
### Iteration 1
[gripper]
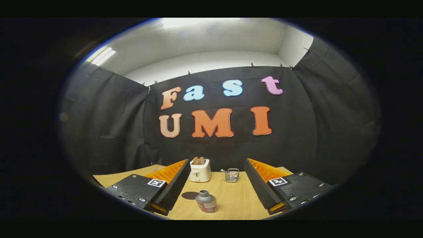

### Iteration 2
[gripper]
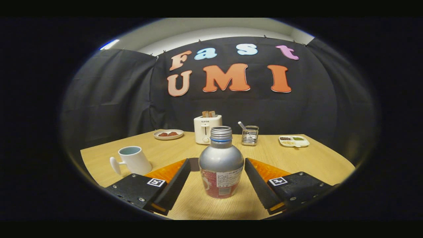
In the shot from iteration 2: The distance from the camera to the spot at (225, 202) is 15.7 centimetres.
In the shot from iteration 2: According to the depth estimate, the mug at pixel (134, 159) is 20.9 centimetres from the camera.
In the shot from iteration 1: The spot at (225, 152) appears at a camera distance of 89.2 centimetres.
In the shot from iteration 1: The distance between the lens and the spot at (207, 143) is 93.7 centimetres.
